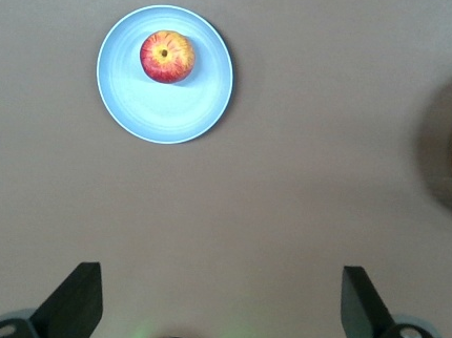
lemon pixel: No lemon in this image
